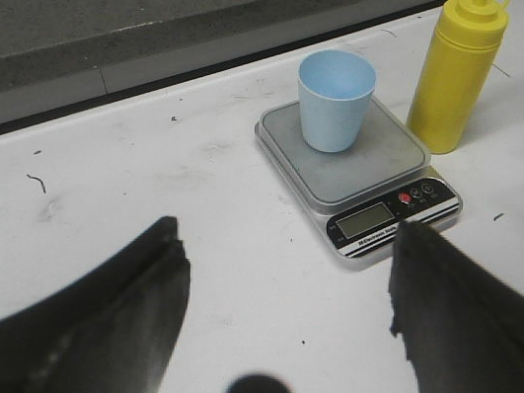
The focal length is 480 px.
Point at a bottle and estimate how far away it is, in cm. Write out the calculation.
Pixel: (471, 25)
Edges: (437, 23), (497, 48)
Apparent size = √((497 - 437)² + (48 - 23)²) = 65 px
True size ≈ 6.1 cm
Distance from the camera = focal length × true size / apparent size = 480 × 6.1 / 65 = 45.0 cm
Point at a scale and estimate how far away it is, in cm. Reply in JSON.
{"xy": [357, 191], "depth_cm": 46.3}
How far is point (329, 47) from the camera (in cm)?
69.4
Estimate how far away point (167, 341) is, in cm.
10.4
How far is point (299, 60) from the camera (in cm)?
66.8
